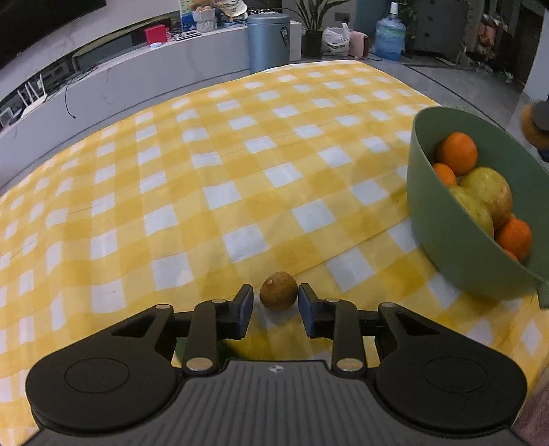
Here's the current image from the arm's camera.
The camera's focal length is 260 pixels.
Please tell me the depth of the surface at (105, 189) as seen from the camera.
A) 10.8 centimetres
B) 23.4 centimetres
B
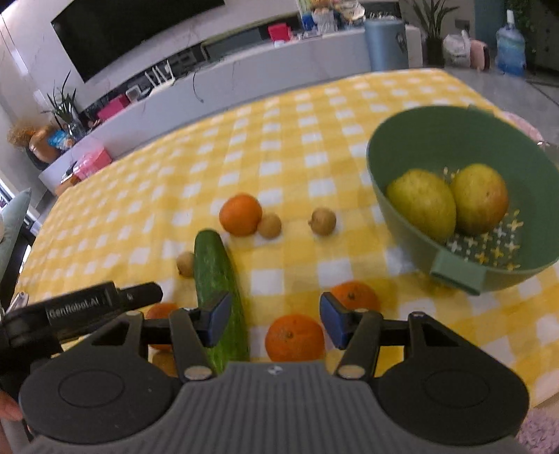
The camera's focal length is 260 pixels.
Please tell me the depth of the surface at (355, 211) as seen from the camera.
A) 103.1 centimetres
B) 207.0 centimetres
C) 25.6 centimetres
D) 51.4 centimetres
C
